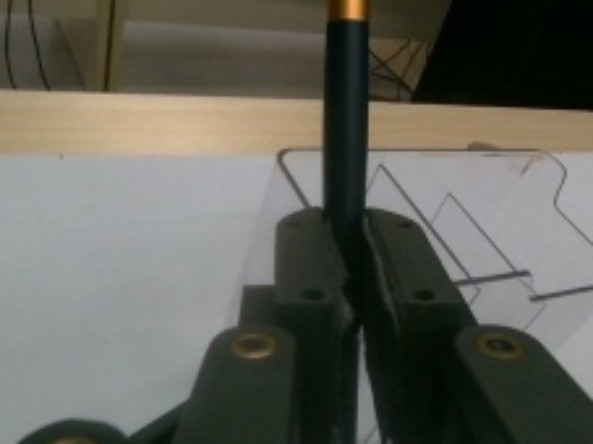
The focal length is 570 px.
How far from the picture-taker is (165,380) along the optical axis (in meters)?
0.22

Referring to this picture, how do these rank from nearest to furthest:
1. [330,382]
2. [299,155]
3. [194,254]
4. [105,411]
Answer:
1. [330,382]
2. [299,155]
3. [105,411]
4. [194,254]

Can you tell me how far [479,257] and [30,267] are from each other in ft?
0.61

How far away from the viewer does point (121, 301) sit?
0.790ft

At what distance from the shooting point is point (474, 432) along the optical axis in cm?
6.6

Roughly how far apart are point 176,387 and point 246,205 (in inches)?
4.78

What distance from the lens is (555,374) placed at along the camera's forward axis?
66 mm

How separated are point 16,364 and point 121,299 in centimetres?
4.9

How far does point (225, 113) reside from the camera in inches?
16.50

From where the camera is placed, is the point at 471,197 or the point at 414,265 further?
the point at 471,197

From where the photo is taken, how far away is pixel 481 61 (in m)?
1.48

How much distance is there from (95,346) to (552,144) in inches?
18.74

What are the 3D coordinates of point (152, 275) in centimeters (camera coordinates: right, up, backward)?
(-6.5, -2.4, -25.6)

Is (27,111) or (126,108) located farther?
(126,108)

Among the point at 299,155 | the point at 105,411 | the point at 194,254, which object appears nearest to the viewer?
the point at 299,155

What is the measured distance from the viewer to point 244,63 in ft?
6.28

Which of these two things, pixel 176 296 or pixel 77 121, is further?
pixel 77 121

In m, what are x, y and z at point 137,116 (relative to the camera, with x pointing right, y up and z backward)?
(-0.109, 0.072, -0.384)

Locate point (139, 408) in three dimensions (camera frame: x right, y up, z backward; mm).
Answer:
(-58, -69, -208)

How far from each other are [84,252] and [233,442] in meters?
0.22

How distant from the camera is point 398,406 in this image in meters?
0.08

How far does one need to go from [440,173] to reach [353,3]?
0.12 m

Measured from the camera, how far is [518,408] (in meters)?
0.06
